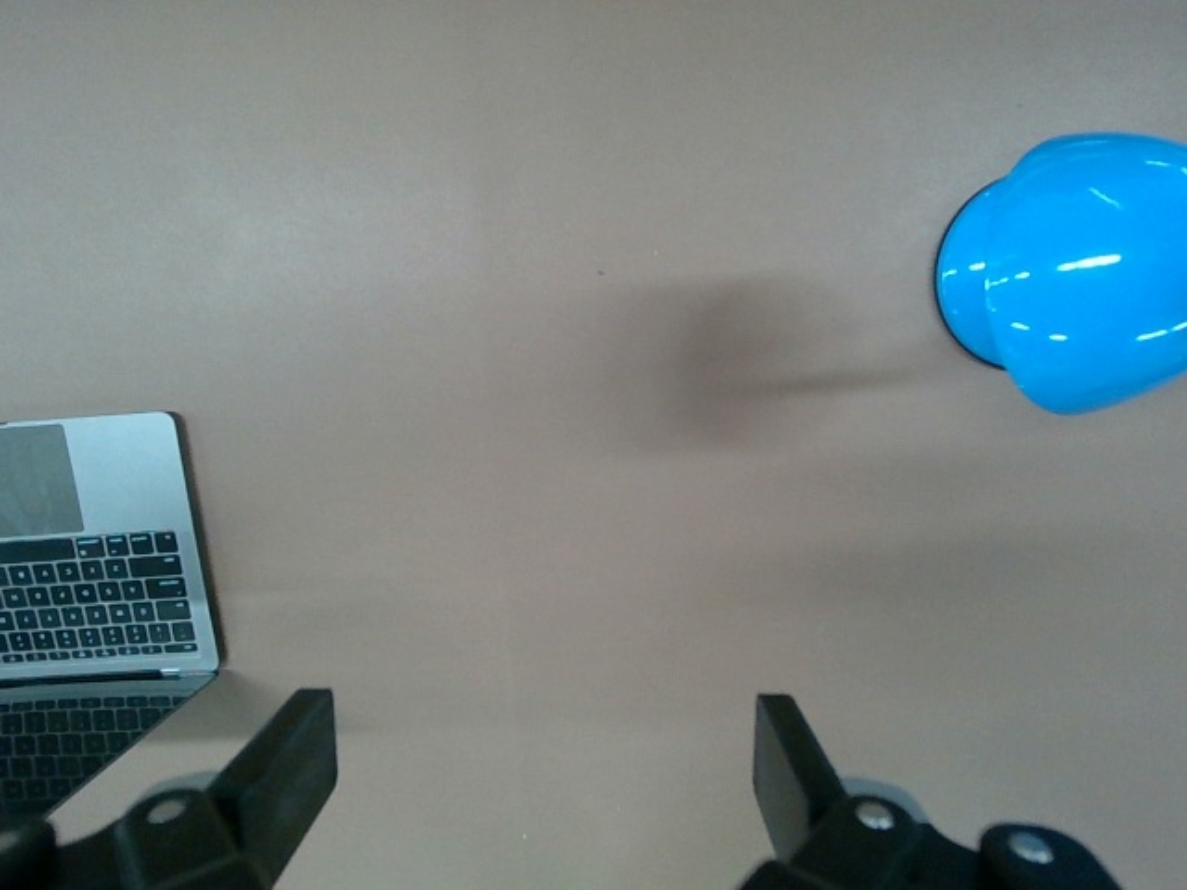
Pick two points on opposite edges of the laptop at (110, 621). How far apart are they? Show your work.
True size ≈ 24.4 cm
Edge pixels: (110, 416), (110, 761)
Size in pixels = 761 − 416 = 345 px
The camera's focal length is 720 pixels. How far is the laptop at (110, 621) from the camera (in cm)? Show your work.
Distance from the camera = focal length × true size / size in pixels = 720 × 24.4 / 345 = 50.9 cm
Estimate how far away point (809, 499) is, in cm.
54.3
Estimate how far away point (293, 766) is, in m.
0.130
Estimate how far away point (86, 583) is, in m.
0.556
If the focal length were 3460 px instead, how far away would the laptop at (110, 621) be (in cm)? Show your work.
Distance from the camera = focal length × true size / size in pixels = 3460 × 24.4 / 345 = 244.7 cm
